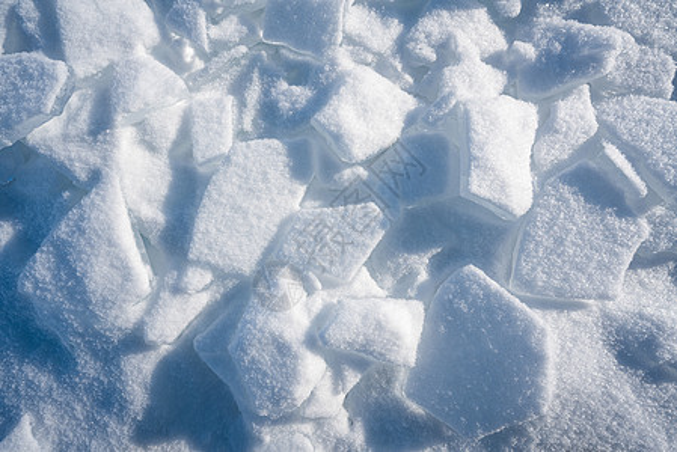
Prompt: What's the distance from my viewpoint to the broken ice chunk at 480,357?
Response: ~1.21 m

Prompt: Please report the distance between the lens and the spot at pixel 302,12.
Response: ~1.34 m

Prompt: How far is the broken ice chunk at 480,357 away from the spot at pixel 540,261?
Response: ~0.24 m

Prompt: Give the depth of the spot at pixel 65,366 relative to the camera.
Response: ~1.31 m

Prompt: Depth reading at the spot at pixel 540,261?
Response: ~1.24 m

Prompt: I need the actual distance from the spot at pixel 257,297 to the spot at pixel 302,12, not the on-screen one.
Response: ~0.64 m

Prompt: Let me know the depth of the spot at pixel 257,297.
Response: ~1.23 m

